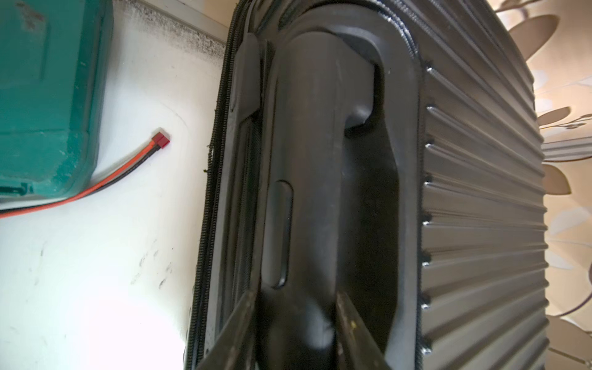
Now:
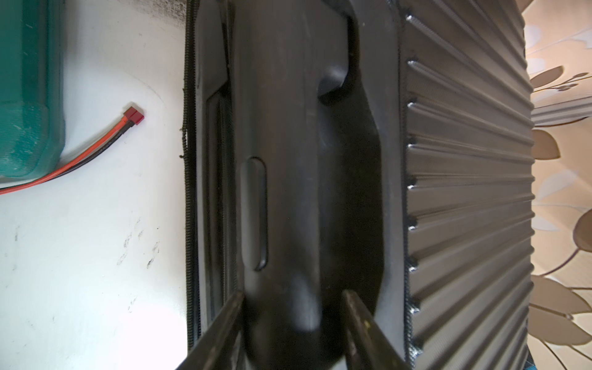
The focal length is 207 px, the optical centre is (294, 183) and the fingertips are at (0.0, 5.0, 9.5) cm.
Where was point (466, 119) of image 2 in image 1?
[480, 163]
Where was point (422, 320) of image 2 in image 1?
[433, 362]
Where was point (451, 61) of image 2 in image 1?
[465, 108]
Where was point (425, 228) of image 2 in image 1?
[439, 266]
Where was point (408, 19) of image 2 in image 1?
[428, 70]
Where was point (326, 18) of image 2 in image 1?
[356, 64]
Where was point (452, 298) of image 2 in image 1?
[464, 343]
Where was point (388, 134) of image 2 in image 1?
[406, 171]
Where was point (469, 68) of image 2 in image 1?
[482, 115]
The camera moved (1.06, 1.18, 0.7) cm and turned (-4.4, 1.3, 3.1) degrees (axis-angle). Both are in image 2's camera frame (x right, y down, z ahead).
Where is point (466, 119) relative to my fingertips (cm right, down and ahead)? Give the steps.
In image 1: (480, 163)
Lens distortion: small, but non-square pixels can throw off triangulation
Depth by eye ≈ 15.1 cm
Right of the camera ≈ 12.5 cm
Down from the camera ≈ -4.4 cm
Offset = (right, down, depth) − fingertips = (12.5, -4.4, 15.1) − (0.0, 5.0, 9.5) = (12.5, -9.4, 5.6) cm
Between the fingers? no
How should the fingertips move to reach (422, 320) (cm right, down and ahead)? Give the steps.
In image 1: (433, 362)
Lens distortion: small
Without the rotation = (433, 362) rotated by (4.4, -1.3, -3.1) degrees = (427, 327)
Shift in y = 327 − 320 = 7 px, too small to triangulate
Depth by eye ≈ 12.3 cm
Right of the camera ≈ 7.6 cm
Down from the camera ≈ 7.6 cm
Offset = (right, down, depth) − fingertips = (7.6, 7.6, 12.3) − (0.0, 5.0, 9.5) = (7.6, 2.6, 2.8) cm
Between the fingers? no
